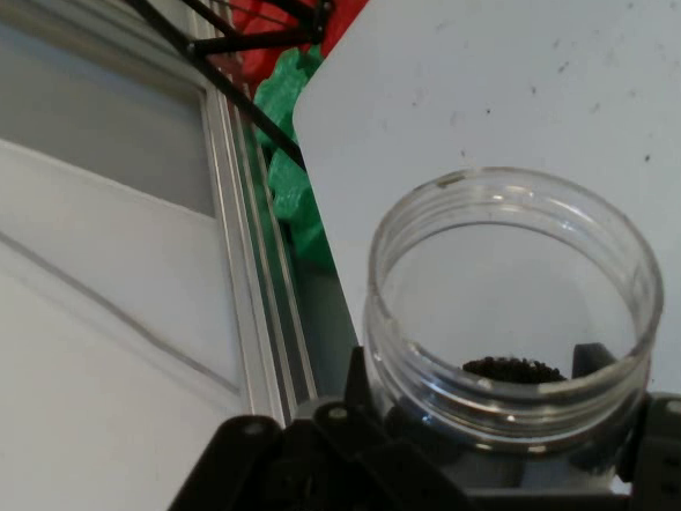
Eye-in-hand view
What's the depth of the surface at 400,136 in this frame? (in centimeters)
Around 59.6 cm.
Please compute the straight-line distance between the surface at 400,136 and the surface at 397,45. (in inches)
Straight line: 4.0 in.
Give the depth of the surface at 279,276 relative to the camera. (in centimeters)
The surface at 279,276 sits about 76.8 cm away.
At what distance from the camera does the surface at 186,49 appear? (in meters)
Roughly 0.721 m.
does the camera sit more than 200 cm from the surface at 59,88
No.
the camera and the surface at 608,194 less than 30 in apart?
Yes.
